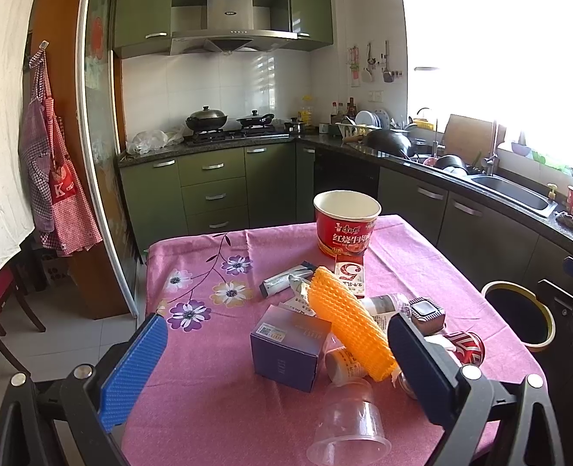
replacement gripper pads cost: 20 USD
Input: Has the red noodle bowl at <346, 224> got more than 80 cm of space between it and the camera?
Output: No
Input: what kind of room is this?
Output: a kitchen
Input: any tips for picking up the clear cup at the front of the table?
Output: grip gently, it could crush or crack
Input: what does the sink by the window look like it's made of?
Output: It looks like stainless steel.
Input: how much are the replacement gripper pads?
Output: 20 USD
